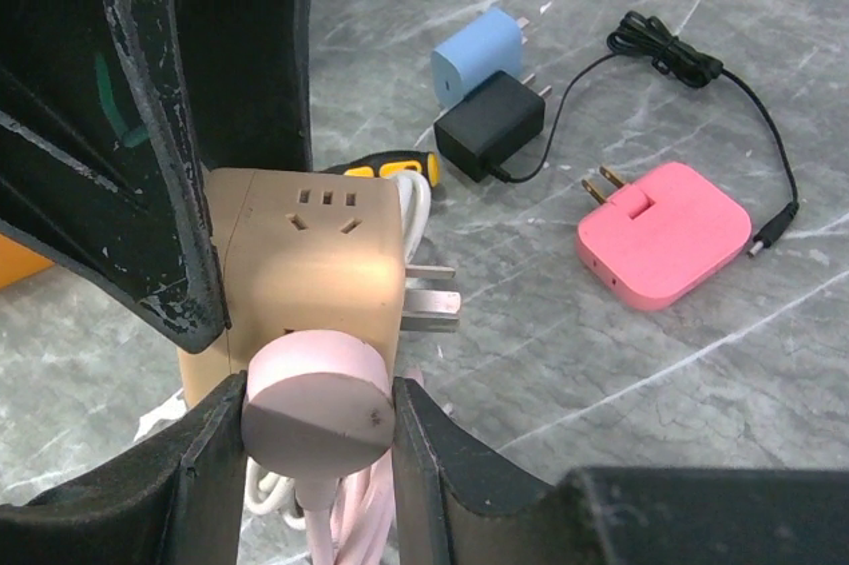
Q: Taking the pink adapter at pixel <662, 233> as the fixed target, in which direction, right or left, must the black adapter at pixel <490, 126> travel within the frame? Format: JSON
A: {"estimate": "right"}
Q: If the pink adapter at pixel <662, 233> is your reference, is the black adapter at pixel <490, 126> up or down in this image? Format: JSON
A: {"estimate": "up"}
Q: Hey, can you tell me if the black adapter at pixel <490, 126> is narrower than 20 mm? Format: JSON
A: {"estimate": false}
